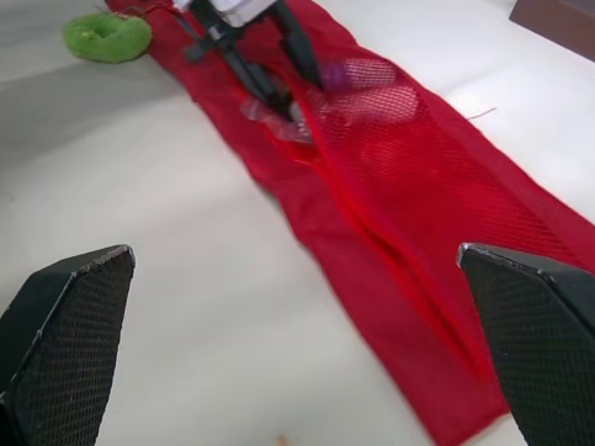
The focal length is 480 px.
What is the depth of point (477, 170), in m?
0.327
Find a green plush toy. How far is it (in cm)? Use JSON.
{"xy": [112, 38], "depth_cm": 39.0}
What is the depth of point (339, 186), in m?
0.308
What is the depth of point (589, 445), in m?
0.064
